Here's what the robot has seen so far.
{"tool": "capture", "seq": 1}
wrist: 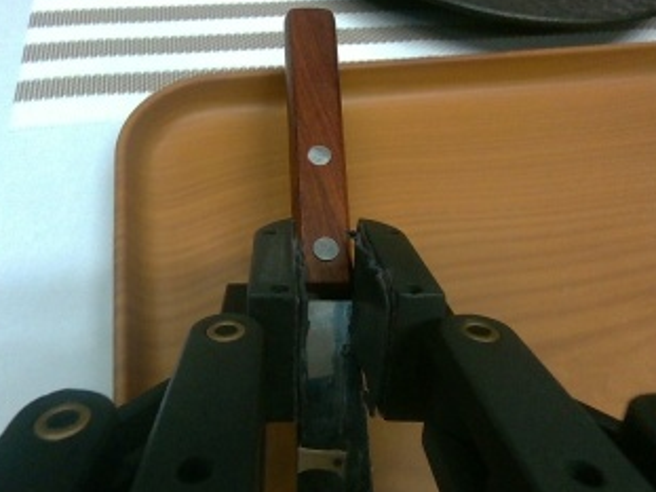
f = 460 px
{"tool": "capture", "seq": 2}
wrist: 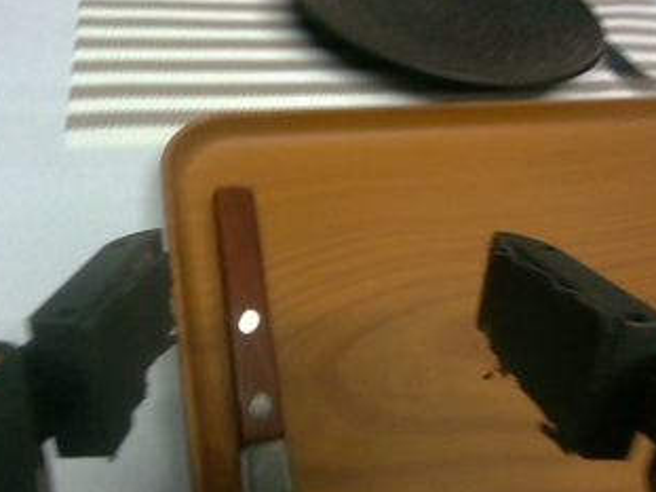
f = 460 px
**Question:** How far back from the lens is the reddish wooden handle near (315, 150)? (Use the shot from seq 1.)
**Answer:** Looks like 4.2 in.

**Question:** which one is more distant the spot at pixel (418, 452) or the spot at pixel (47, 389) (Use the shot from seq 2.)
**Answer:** That would be the spot at pixel (418, 452).

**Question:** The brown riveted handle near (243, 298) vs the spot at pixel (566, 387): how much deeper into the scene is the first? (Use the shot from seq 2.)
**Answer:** It's 2.7 in farther away.

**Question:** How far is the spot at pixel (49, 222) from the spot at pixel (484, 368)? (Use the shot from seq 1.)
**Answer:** It comes to 5.2 in.

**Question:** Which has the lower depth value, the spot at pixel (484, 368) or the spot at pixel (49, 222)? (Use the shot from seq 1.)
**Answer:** The spot at pixel (484, 368) is in front.

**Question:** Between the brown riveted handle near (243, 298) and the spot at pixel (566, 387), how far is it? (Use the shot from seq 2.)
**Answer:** About 3.8 in, straight-line.

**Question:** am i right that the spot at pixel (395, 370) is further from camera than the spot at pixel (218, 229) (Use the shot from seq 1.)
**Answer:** No

